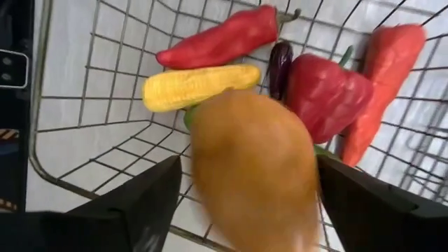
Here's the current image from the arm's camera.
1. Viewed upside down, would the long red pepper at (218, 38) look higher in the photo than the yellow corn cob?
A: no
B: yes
A
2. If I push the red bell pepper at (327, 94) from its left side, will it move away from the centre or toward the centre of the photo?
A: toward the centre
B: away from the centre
B
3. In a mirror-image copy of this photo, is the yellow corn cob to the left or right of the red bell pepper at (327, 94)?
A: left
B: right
B
